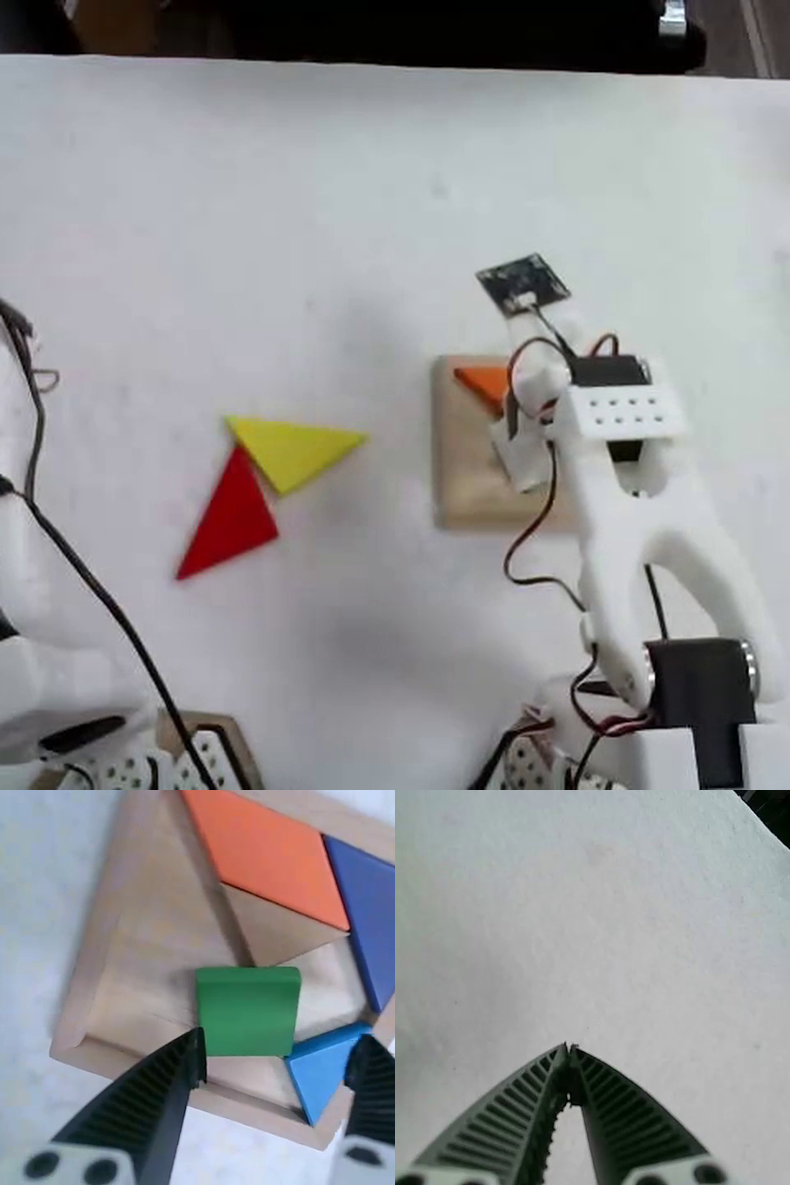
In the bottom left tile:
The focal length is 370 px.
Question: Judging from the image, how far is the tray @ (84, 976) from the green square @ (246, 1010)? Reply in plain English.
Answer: I'd say 6.3 cm.

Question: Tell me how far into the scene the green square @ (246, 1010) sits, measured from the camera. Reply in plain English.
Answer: That's 13.6 cm.

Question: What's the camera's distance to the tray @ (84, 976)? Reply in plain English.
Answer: It's 14.5 cm away.

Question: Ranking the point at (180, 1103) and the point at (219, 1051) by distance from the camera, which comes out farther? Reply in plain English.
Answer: My answer is the point at (219, 1051).

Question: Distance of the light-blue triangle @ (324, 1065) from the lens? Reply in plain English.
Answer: It's roughly 14.6 cm from the lens.

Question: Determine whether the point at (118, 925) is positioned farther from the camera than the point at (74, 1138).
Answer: Yes

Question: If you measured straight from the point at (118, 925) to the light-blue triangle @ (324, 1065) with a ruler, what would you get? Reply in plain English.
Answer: About 9.7 cm apart.

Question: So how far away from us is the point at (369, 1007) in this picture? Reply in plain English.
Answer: Its depth is about 14.5 cm.

